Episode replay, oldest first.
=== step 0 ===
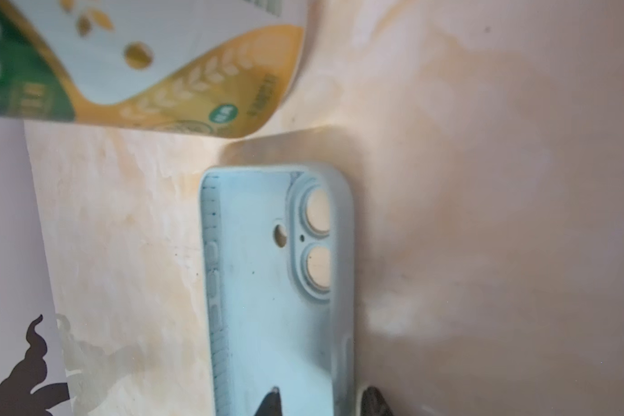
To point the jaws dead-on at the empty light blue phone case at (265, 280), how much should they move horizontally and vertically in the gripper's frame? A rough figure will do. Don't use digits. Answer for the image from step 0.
Left by twenty millimetres; up by seventeen millimetres
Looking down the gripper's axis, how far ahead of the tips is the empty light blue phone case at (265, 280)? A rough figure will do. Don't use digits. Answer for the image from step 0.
Thirty-nine millimetres
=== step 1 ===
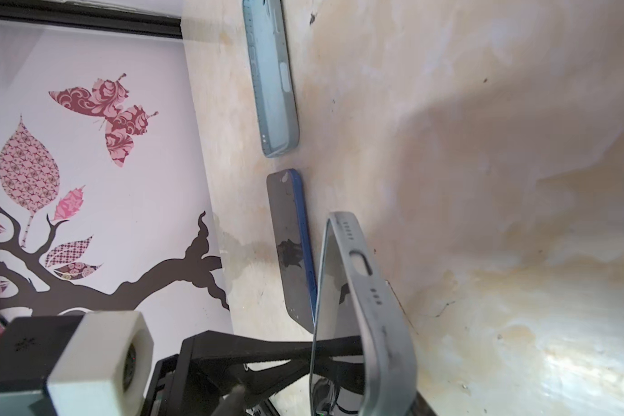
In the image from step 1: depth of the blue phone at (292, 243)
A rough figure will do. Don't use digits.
Two hundred ninety-two millimetres
